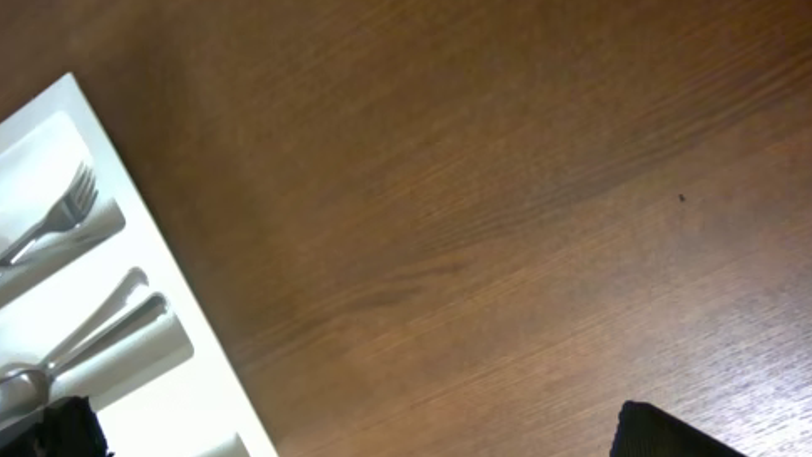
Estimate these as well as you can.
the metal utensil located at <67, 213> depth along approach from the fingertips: 32.3 centimetres
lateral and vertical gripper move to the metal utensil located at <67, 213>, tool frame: Left: 22.9 centimetres and down: 9.8 centimetres
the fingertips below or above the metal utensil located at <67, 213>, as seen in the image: Below
